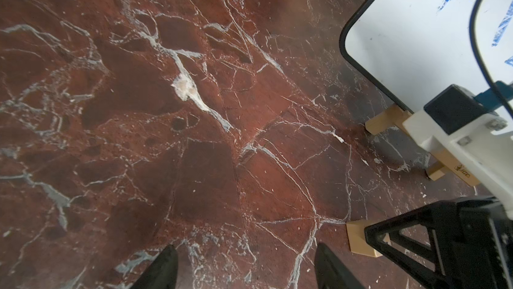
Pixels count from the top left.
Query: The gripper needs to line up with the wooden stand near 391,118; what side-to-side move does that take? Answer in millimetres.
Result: 186 mm right
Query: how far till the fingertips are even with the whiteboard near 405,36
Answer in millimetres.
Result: 170 mm
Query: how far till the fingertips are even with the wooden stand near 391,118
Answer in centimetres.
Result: 18.0 cm
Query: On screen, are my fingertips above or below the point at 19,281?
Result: above
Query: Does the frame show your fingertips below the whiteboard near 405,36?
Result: yes
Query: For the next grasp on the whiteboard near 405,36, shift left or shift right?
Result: right
